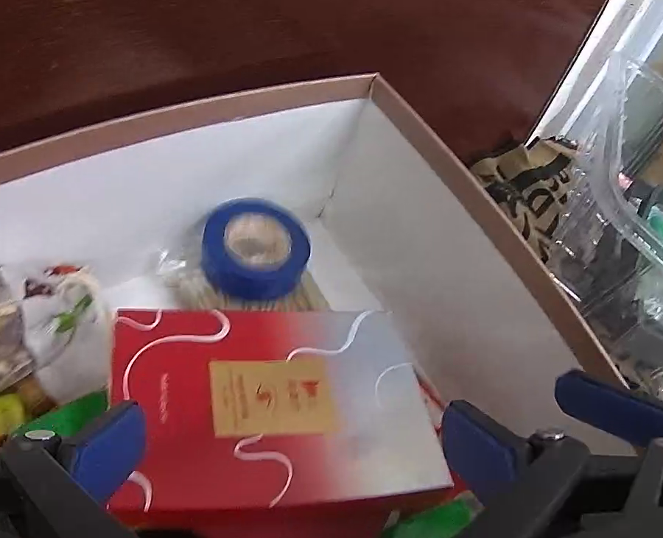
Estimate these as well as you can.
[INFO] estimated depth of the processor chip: No processor chip in this image
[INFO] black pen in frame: No
[INFO] measured depth of the blue tape roll: 298 mm
[INFO] pixel of the brown-rimmed white box: (79, 185)
